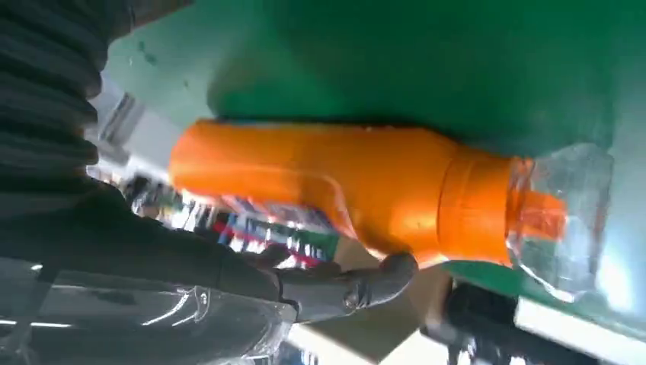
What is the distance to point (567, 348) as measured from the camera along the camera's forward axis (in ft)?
2.055

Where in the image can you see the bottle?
[343,186]

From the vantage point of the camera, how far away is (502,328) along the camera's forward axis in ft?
2.204
